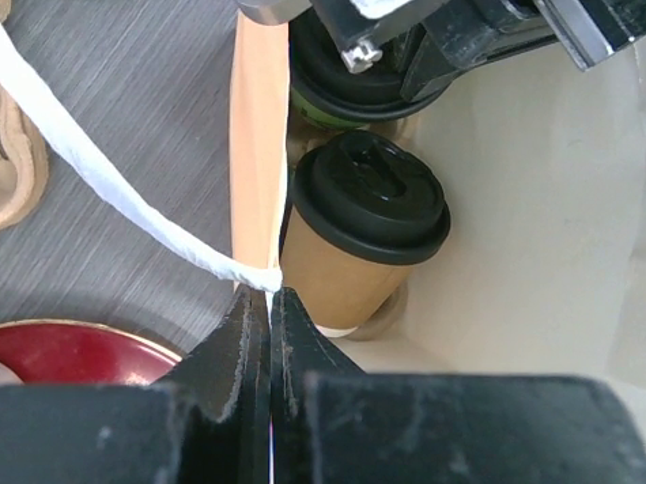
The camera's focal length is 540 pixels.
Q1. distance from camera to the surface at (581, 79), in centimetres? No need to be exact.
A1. 19

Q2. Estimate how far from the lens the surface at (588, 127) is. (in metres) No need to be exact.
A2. 0.19

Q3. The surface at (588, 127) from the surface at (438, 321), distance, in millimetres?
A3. 131

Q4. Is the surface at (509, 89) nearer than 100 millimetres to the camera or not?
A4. no

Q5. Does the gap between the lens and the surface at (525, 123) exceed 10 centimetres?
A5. yes

